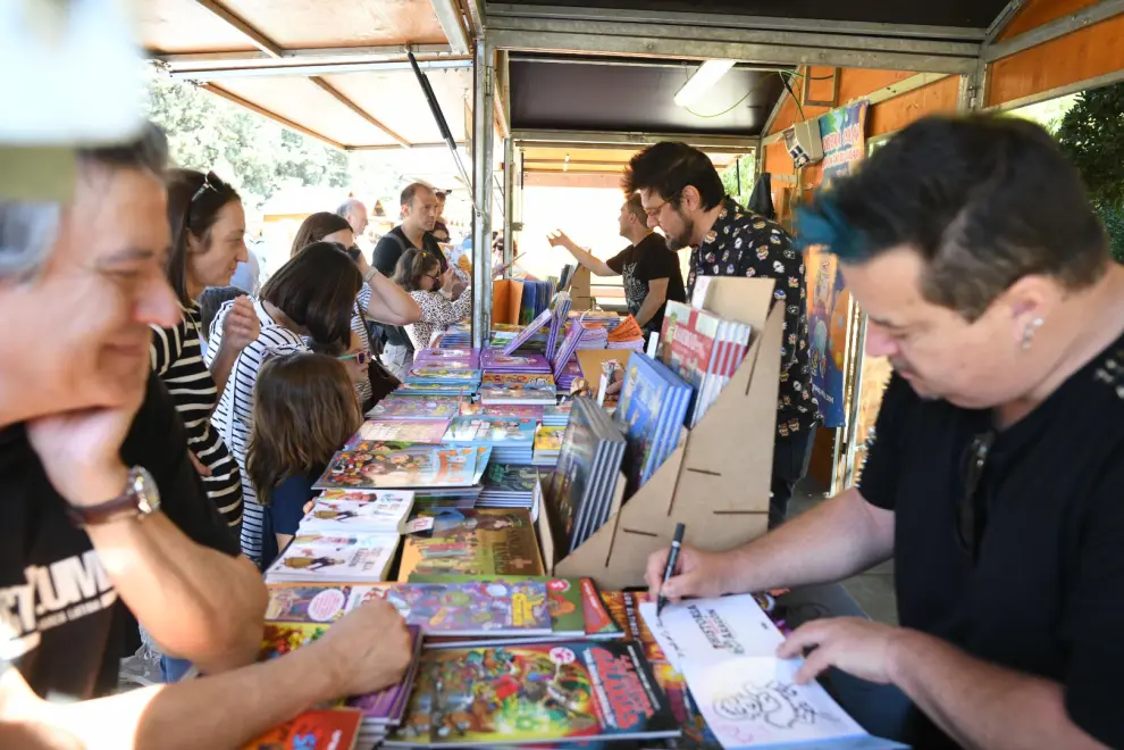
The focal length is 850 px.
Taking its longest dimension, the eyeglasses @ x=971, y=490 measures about 12.8 centimetres.
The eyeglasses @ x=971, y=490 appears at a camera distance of 87.5 centimetres.
